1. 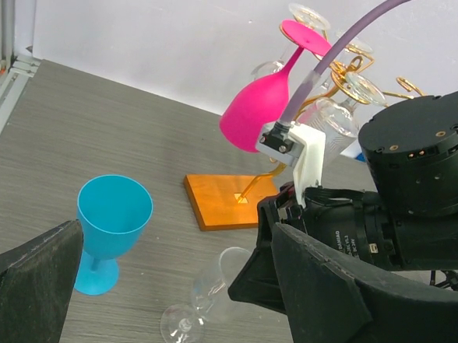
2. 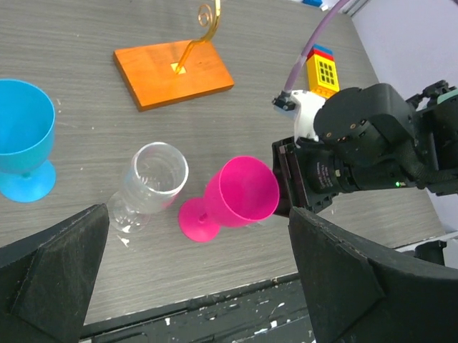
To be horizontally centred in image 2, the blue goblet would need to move right.
